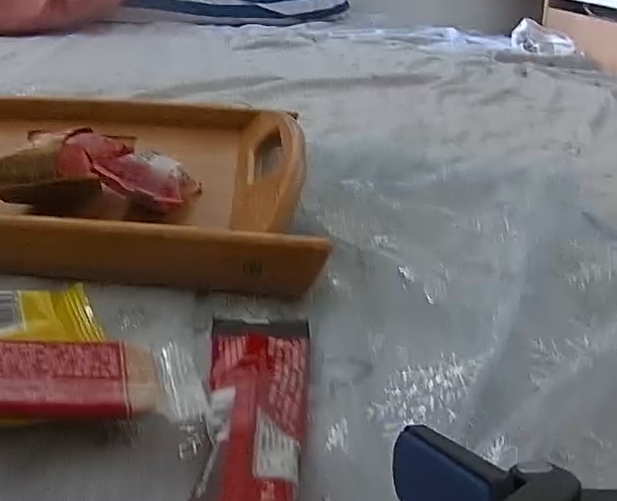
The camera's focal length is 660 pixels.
Of point (272, 328) and point (86, 140), the shallower in depth is point (272, 328).
Point (423, 477) is at a depth of 12.0 cm.
Measured from the camera, point (388, 440) is 18.6 cm away.
Measured from the camera, point (469, 105) is 70.7 cm away.
In the comparison between point (287, 164) and point (8, 312), the closer to the camera is point (8, 312).
